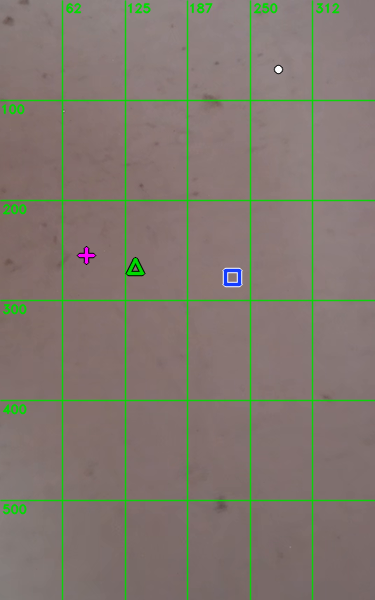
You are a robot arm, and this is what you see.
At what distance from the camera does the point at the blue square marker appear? I'd say 9.7 cm.
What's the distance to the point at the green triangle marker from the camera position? Somewhere near 9.5 cm.
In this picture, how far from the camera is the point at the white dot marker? Maybe 8.8 cm.
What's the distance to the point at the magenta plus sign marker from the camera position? Depth: 9.4 cm.
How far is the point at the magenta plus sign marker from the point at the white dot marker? I get 5.2 cm.
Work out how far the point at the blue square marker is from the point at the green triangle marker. About 1.8 cm.
